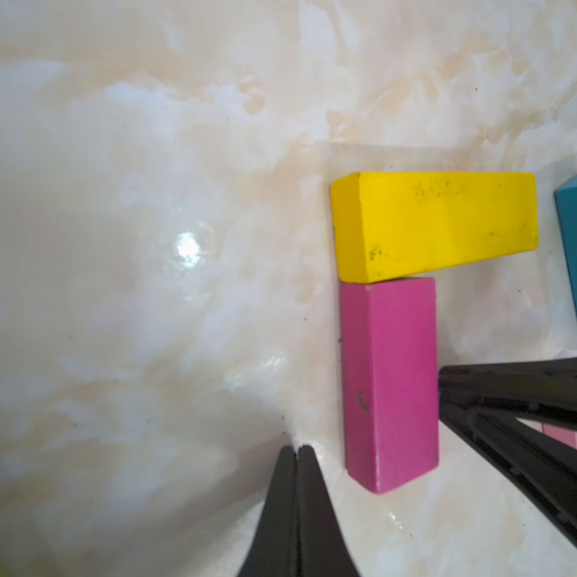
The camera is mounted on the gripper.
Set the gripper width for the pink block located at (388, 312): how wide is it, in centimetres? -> Just about 3.1 centimetres.
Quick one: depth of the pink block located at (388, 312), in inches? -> It's about 3.8 inches away.
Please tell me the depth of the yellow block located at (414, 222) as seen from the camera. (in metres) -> Close to 0.098 metres.
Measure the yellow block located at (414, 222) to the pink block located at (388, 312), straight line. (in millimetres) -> Roughly 27 millimetres in a straight line.
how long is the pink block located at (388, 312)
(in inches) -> 2.3 inches end to end.
